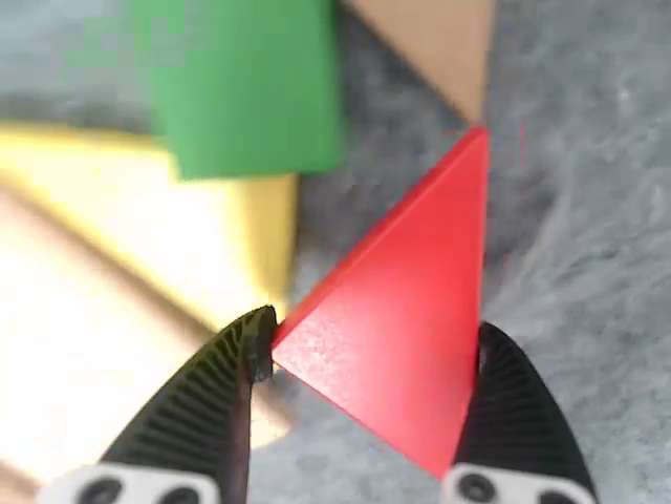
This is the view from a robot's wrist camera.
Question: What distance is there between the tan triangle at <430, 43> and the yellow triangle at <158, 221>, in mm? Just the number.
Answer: 79

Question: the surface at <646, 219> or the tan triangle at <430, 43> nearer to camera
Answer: tan triangle at <430, 43>

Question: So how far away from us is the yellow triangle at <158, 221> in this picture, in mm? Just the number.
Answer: 124

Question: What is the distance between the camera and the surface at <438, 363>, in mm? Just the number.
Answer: 114

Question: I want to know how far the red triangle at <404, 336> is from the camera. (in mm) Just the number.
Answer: 112

